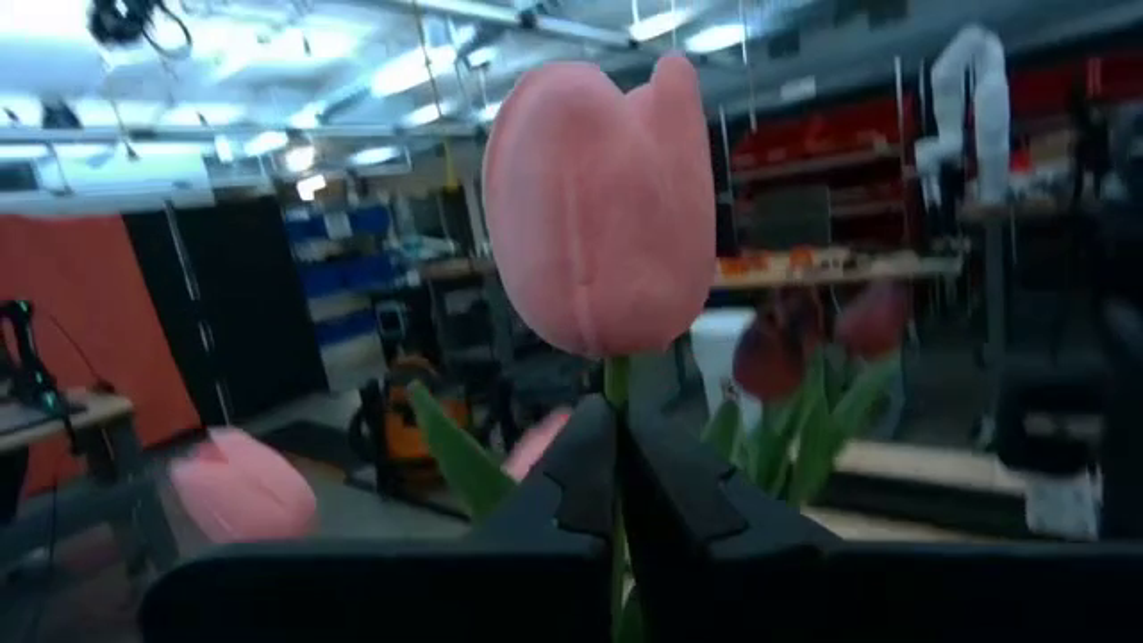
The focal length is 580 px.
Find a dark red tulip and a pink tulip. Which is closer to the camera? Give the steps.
Dark red tulip: pixel (876, 313), depth ≈ 31.1 cm
Pink tulip: pixel (597, 158), depth ≈ 8.9 cm
Depths: 8.9 < 31.1
Closer: pink tulip
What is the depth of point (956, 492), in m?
0.622
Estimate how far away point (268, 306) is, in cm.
458.8
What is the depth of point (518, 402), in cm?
252.7
